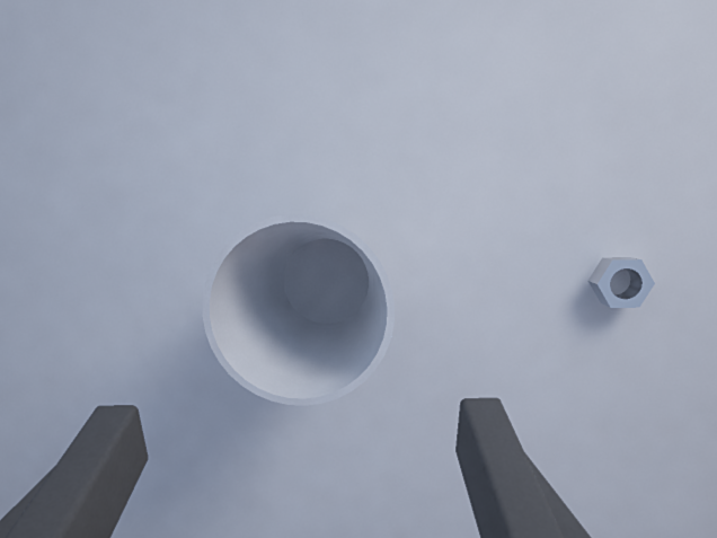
### Is the camera more than 20 centimeters away from the nut near x=634, y=289? Return a boolean.
True

### Work out how far the surface at x=86, y=147 is from the camera's viewpoint. No need to be exact. Tell me briefly.
Roughly 29 centimeters.

### Give me the direct distance from the surface at x=665, y=202 to the nut near x=634, y=289. No need to be exact. Tell me briefly.
They're about 5 centimeters apart.

### Compute the depth of the surface at x=479, y=12 in camera coordinates. No need to be exact. Tell me briefly.
Maybe 27 centimeters.

### Can you tell how far the surface at x=390, y=370 is from the camera? No need to be exact. Tell me briefly.
About 30 centimeters.

